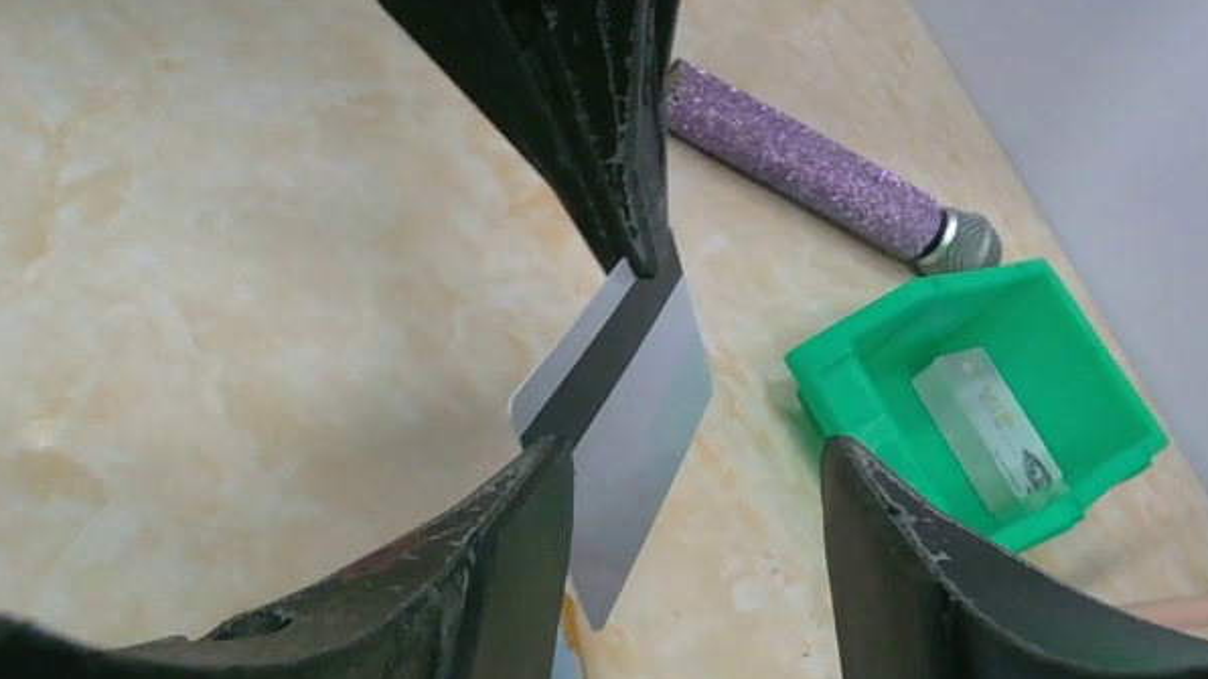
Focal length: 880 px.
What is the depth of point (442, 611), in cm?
7.9
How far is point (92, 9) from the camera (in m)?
0.312
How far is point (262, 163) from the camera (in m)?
0.319
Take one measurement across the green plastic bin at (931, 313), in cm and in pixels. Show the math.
Physical size ~ 12.2 cm
Opposite edges: (896, 291), (1061, 532)
Size in the image = sqrt((1061 - 896)**2 + (532 - 291)**2) = 292 px
